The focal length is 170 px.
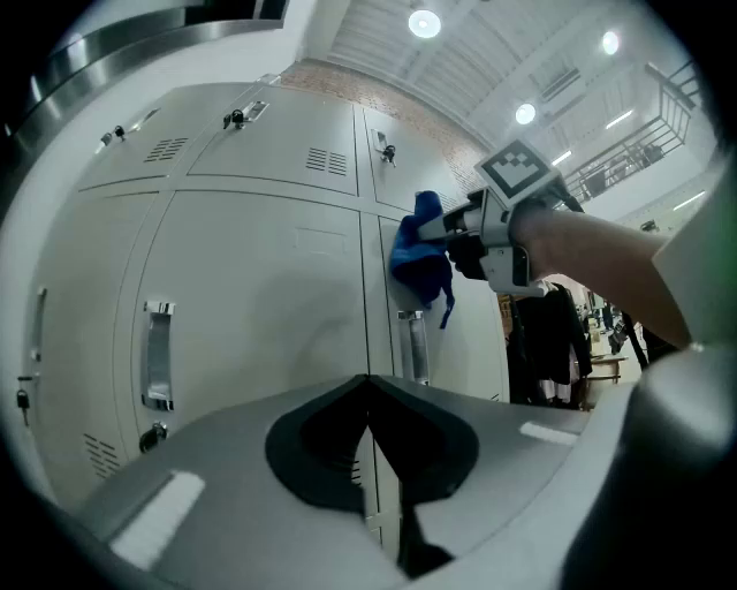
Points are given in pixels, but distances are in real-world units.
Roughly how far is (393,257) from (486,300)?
23.7 centimetres

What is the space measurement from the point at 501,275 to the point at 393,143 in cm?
41.7

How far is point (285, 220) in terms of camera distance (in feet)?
0.62

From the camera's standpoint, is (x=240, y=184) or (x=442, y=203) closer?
(x=240, y=184)

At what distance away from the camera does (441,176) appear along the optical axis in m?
0.40

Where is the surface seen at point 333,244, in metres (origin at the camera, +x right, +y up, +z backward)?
(-0.044, 0.060, -0.209)

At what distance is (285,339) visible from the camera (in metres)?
0.16

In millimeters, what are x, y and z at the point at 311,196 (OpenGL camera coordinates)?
(-80, 133, -215)

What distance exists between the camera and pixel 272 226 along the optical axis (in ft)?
0.60

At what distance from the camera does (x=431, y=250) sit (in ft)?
0.71

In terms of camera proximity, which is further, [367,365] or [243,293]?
[367,365]

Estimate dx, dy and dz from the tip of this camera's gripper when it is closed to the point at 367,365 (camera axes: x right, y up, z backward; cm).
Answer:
(-0.9, -2.8, -7.6)

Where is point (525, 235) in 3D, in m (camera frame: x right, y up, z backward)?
(0.153, 0.056, -0.132)

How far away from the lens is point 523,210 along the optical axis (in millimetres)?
122

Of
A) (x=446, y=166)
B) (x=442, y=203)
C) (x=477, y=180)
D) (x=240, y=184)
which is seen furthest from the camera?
(x=477, y=180)

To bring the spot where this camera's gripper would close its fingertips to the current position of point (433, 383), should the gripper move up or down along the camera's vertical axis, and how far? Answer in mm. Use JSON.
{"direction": "down", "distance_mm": 70}

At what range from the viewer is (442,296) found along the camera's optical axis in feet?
0.86

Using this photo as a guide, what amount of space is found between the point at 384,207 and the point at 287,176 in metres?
0.15

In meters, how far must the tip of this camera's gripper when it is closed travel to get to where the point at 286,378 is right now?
0.10

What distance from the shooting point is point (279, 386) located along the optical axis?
0.14m

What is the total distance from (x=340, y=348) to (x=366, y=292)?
7.4cm

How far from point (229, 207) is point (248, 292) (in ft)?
0.37

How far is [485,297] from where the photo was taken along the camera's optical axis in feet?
1.04

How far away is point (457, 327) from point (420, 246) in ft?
0.47

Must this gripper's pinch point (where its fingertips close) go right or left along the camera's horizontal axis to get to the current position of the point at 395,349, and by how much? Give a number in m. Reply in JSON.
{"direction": "right", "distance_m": 0.024}

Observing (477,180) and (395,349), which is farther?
(477,180)

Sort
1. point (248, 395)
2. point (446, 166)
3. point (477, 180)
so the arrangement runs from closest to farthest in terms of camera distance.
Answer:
point (248, 395) < point (446, 166) < point (477, 180)
